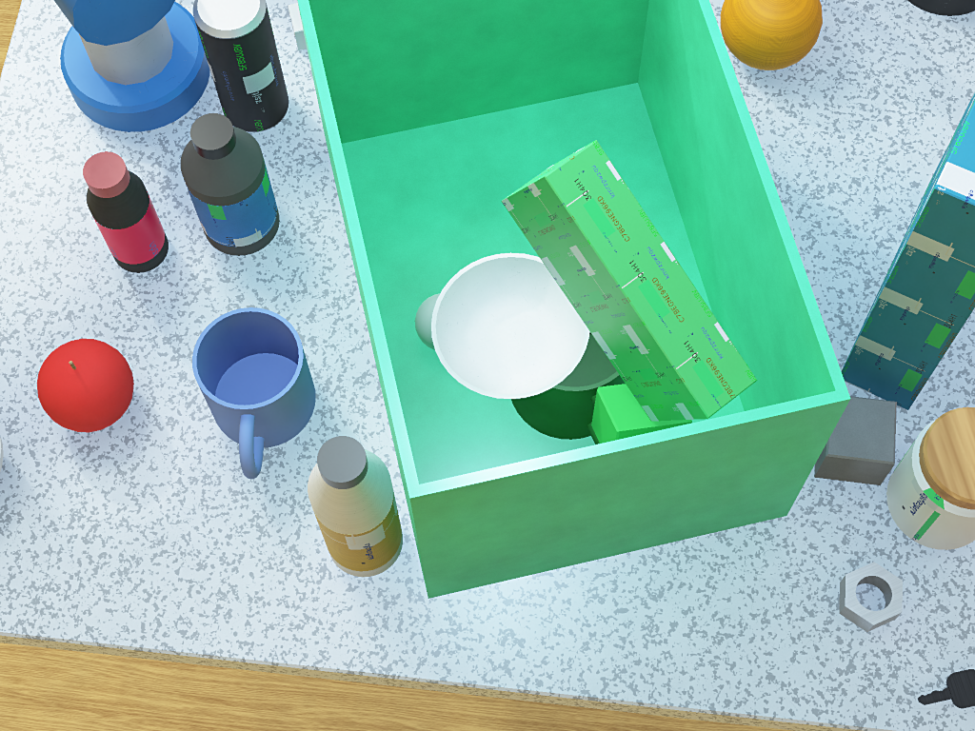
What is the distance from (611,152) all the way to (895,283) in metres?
0.300

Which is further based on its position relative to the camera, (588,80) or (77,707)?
(77,707)

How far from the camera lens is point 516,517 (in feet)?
3.095

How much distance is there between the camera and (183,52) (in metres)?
1.207

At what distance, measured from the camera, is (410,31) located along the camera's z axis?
1.099m

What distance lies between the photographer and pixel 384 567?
1067mm

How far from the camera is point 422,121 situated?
47.55 inches

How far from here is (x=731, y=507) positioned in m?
1.036

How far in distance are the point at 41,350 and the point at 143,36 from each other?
24.8cm

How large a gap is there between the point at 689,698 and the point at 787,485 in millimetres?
159

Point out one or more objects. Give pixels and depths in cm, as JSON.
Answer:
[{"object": "box", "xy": [628, 287], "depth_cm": 88.7}, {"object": "cube", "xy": [861, 444], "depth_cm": 105.8}]

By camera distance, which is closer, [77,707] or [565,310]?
[565,310]

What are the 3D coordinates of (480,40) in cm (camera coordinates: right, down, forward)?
(-0.5, -23.9, 112.8)

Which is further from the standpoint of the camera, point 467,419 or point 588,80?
point 588,80

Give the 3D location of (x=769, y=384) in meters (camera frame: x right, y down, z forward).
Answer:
(0.189, 0.012, 1.029)

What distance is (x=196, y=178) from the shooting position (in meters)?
1.089

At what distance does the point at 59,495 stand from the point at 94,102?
0.311 metres

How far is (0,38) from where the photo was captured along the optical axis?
2123 mm
